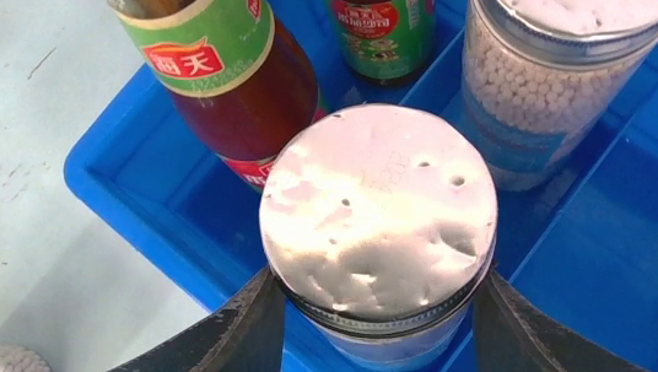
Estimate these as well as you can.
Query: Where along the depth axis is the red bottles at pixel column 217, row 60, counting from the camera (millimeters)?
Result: About 158 millimeters.
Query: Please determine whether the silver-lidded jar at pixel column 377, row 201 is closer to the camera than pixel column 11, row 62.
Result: Yep.
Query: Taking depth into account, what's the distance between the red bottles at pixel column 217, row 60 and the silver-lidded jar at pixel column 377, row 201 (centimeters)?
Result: Close to 6.8 centimeters.
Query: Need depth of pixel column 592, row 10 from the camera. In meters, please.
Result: 0.130 meters or so.
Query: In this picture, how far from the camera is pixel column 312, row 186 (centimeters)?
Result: 12.9 centimeters, roughly.
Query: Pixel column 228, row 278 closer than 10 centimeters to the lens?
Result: Nope.
